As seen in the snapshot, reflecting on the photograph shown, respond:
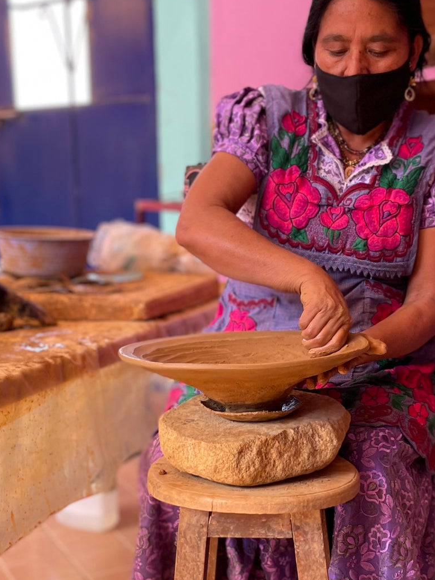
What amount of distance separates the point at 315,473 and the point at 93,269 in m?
1.80

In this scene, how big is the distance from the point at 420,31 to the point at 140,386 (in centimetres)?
113

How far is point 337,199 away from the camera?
6.30 feet

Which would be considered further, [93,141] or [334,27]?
[93,141]

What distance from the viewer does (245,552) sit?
69.2 inches

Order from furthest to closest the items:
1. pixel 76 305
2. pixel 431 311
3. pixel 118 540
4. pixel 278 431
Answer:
pixel 118 540
pixel 76 305
pixel 431 311
pixel 278 431

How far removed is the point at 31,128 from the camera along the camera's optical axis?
5.86m

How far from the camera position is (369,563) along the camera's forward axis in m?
1.59

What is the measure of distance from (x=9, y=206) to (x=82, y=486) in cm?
445

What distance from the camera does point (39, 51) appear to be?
5.82m

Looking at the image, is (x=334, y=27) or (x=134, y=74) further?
(x=134, y=74)

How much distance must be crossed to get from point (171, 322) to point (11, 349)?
559 millimetres

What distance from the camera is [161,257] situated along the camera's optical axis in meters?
3.00

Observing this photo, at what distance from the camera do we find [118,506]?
11.0 ft

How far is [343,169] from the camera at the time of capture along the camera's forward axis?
1935 mm

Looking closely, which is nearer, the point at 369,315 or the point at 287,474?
the point at 287,474

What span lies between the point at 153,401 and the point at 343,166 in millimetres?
869

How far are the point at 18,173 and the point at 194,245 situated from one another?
448 centimetres

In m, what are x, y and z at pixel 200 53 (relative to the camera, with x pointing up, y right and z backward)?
(1.22, -0.08, -4.56)

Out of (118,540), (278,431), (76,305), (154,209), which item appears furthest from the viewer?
(154,209)

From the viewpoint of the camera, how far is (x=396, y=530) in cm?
154

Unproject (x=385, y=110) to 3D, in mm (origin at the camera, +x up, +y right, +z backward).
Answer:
(386, 368, -1866)

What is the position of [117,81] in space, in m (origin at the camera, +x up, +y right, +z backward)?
(1.21, -0.58, -5.21)
